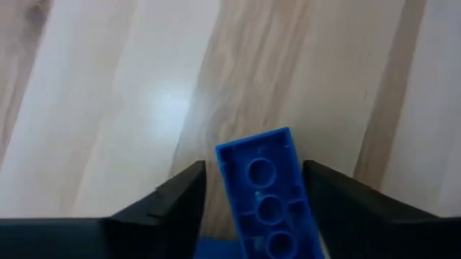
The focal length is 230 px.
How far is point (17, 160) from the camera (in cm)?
12.4
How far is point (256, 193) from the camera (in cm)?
9.8
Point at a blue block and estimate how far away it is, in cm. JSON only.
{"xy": [276, 226], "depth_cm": 9.7}
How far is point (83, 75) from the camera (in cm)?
12.4
